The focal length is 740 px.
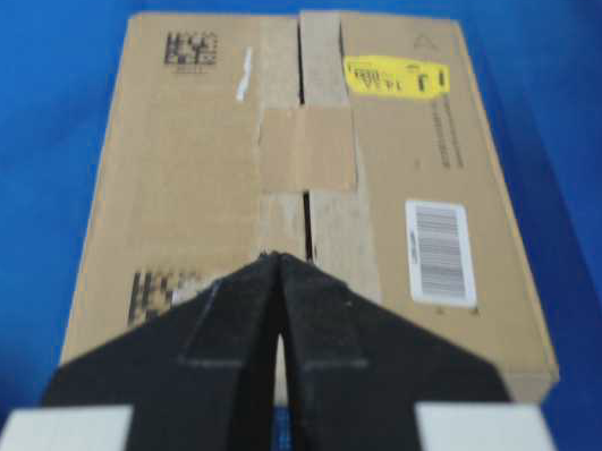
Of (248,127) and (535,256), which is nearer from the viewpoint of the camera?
(248,127)

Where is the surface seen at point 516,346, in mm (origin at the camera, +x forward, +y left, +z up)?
(307, -89, -50)

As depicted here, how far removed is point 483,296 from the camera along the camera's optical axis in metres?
0.323

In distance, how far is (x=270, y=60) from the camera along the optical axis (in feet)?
1.414

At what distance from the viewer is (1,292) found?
1.427 feet

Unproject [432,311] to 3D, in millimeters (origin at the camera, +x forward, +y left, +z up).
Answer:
(315, -56, -37)

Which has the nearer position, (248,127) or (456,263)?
(456,263)

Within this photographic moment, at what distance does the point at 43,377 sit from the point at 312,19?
0.263 metres

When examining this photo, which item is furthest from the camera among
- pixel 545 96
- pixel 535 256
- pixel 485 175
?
pixel 545 96

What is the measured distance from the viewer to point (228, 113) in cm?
40.2

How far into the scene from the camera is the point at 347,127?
39.5 cm

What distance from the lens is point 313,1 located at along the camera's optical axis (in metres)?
0.656

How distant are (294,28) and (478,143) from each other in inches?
5.39

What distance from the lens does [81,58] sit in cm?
58.7

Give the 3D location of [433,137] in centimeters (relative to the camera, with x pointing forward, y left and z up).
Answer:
(39.7, -7.1, 4.7)

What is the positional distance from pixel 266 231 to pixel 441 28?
0.666 ft

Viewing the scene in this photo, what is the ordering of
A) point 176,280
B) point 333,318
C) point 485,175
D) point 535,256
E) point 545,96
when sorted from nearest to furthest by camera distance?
1. point 333,318
2. point 176,280
3. point 485,175
4. point 535,256
5. point 545,96

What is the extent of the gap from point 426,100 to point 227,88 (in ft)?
0.368

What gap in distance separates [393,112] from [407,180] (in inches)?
2.12

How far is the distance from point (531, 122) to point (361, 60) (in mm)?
197

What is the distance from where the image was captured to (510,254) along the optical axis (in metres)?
0.342

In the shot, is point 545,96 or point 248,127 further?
point 545,96

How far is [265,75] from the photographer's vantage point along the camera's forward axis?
16.65 inches
